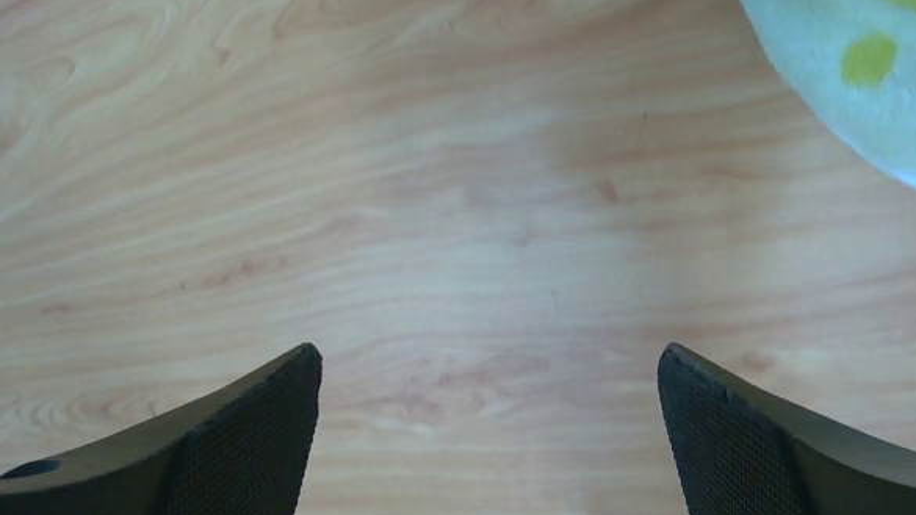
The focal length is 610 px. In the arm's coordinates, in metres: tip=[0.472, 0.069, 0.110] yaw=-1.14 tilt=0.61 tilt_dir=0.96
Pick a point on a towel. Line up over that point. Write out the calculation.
Towel: pixel (871, 3)
Spot straight below the gripper: (573, 256)
Error right in the image: about 0.080 m
Error up in the image: about 0.084 m
Image right, in the arm's axes = (cos(yaw), sin(yaw)) = (cos(-1.14), sin(-1.14)) = (0.418, -0.909)
Image up, in the arm's axes = (-sin(yaw), cos(yaw)) = (0.909, 0.418)
Move = error right * image right + error up * image up = 0.080 * (0.418, -0.909) + 0.084 * (0.909, 0.418) = (0.110, -0.038) m
Goal = tip + move = (0.472, 0.069) + (0.110, -0.038) = (0.582, 0.031) m
Distance to move = sqrt(0.110^2 + (-0.038)^2) = 0.116 m
Lined up before moving (within 0.02 m)? 0.116 >= 0.02, so no
